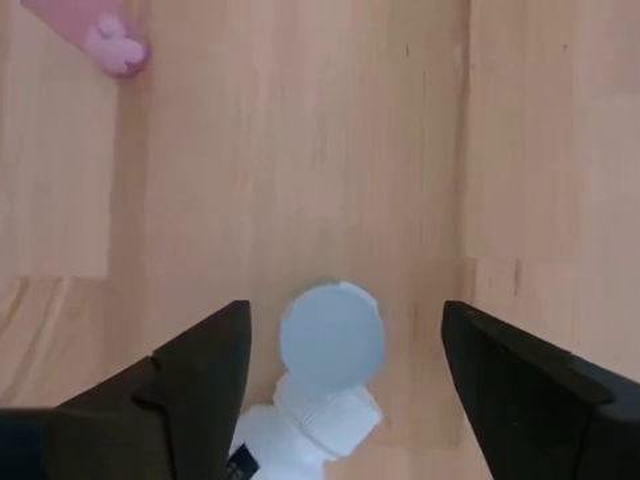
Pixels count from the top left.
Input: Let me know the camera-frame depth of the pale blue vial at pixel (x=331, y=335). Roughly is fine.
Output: 10 centimetres
